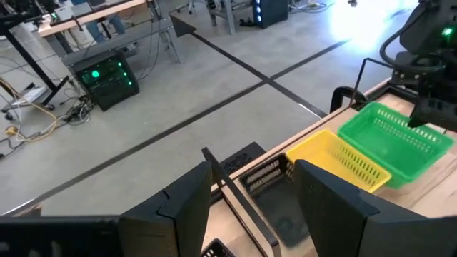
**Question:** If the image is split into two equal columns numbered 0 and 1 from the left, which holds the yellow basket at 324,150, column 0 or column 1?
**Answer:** column 1

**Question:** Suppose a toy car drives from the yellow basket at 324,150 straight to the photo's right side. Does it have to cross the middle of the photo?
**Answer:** no

